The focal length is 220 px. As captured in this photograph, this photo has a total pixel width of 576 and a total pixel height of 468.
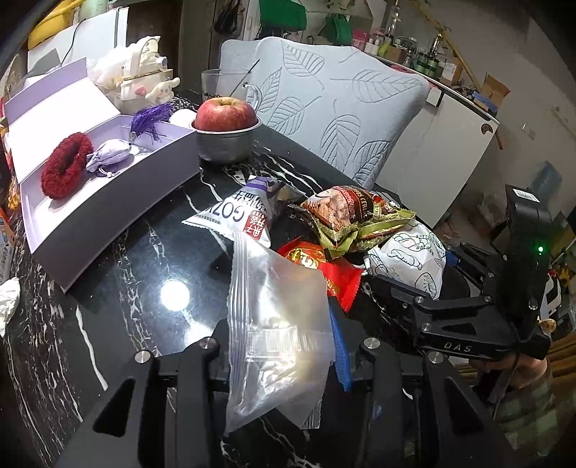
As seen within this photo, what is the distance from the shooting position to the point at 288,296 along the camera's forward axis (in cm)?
9.9

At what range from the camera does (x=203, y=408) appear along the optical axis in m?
0.047

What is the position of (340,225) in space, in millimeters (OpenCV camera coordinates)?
(41, -14, 167)

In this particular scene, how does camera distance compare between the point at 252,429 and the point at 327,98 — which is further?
the point at 327,98

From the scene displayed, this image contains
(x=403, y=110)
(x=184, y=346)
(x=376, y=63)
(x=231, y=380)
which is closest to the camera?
(x=231, y=380)

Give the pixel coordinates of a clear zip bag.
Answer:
(277, 316)

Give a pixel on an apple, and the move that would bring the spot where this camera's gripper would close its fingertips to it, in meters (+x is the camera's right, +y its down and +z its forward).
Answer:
(224, 125), offset (-0.072, -0.171, 0.092)

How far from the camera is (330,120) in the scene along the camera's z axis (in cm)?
40.5

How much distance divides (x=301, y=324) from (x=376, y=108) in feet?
1.370

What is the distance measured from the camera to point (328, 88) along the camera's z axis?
1.285 ft

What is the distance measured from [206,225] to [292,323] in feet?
0.310

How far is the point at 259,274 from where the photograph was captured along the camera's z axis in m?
0.097

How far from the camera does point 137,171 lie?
0.171m

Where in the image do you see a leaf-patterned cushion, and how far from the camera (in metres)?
(342,119), 0.391 metres

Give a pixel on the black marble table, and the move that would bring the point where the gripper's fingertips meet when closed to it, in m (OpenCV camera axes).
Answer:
(118,298), offset (-0.141, 0.011, 0.011)

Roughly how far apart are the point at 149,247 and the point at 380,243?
211mm

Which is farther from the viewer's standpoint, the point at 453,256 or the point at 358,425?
the point at 453,256

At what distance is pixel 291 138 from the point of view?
463mm

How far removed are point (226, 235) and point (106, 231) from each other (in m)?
0.136

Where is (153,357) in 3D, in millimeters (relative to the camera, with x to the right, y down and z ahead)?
(-51, 44, 65)

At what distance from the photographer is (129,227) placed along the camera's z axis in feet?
0.615

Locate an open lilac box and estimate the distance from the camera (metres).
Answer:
[108, 169], 0.230 metres

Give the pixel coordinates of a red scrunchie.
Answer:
[64, 163]
